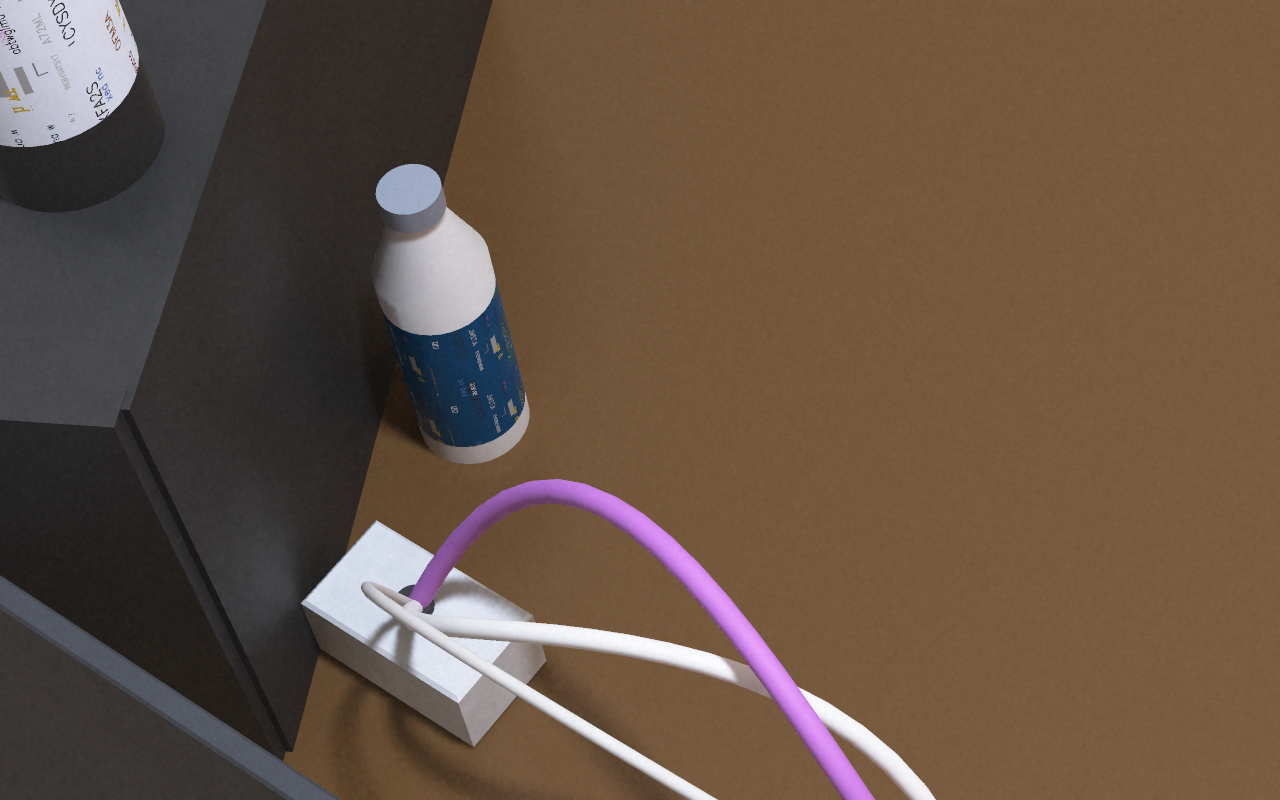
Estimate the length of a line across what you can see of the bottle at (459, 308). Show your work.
True span ≈ 5.4 cm
Endpoints: (388, 328), (500, 298)
Apparent span = √((500 − 388)² + (328 − 298)²) = 116 px
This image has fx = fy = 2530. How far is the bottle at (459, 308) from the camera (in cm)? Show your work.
Distance from the camera = focal length × true span / apparent span = 2530 × 5.4 / 116 = 117.8 cm
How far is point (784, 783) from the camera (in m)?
1.145
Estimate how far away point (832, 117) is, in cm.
137.6
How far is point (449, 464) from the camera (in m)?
1.270
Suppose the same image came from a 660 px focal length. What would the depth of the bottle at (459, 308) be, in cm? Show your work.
Distance from the camera = focal length × true span / apparent span = 660 × 5.4 / 116 = 30.7 cm
